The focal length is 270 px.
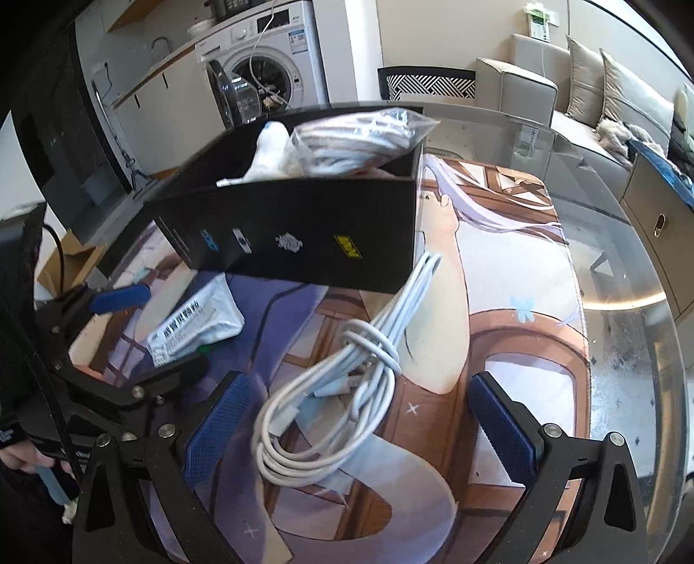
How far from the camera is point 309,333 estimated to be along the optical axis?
14.2 cm

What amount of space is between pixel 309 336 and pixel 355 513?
0.09 m

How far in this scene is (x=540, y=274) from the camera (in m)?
0.15

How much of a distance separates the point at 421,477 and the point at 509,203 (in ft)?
0.69

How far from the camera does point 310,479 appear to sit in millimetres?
90

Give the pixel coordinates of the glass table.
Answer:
(625, 300)

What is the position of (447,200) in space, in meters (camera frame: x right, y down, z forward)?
(0.070, -0.080, 0.195)

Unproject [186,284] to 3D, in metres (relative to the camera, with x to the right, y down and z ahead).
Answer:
(-0.137, -0.013, 0.178)

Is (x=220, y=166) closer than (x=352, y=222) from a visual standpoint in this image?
No

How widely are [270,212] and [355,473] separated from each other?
126 mm

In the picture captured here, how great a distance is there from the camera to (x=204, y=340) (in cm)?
13.4

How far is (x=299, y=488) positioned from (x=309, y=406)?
4.1cm

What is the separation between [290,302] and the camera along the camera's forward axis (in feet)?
0.51

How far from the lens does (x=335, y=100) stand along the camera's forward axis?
875 millimetres

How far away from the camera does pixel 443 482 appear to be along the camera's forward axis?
9.2 cm

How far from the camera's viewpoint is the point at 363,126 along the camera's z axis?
0.09m

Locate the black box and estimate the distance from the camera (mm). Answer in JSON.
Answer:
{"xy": [304, 234], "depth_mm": 126}

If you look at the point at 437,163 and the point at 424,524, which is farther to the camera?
the point at 437,163

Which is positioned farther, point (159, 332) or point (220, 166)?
point (220, 166)
